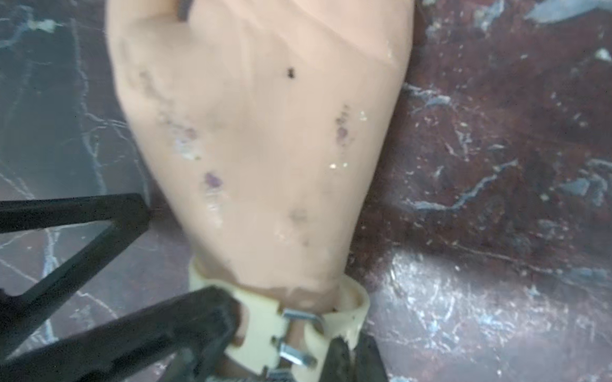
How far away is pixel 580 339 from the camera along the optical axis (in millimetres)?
111

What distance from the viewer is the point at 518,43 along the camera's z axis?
98 millimetres

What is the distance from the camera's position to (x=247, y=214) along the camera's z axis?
108 millimetres

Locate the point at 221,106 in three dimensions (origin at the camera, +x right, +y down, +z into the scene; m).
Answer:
(-0.023, -0.023, 0.103)

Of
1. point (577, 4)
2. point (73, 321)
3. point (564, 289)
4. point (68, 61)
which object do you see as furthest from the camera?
point (73, 321)

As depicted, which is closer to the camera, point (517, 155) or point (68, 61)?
point (517, 155)

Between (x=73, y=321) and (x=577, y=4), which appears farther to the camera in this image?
(x=73, y=321)

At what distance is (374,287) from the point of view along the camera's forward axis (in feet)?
0.463

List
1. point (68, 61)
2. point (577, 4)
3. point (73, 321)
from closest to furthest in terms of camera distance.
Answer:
point (577, 4)
point (68, 61)
point (73, 321)

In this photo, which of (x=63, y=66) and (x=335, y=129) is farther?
(x=63, y=66)

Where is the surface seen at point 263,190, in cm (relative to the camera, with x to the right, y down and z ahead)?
(-1.2, -0.1, 10.7)

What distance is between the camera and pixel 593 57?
0.297 feet

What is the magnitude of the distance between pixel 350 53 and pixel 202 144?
0.161ft

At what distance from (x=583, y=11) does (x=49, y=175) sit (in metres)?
0.258

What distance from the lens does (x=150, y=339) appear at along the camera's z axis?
0.094m

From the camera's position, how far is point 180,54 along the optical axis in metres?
0.101

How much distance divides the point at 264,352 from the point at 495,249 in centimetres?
8.0

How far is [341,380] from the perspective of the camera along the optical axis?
8.1 cm

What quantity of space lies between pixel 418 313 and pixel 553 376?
0.048 meters

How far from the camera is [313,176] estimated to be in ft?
0.351

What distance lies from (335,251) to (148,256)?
121mm

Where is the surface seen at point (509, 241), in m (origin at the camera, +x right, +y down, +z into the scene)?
(0.069, 0.016, 0.114)
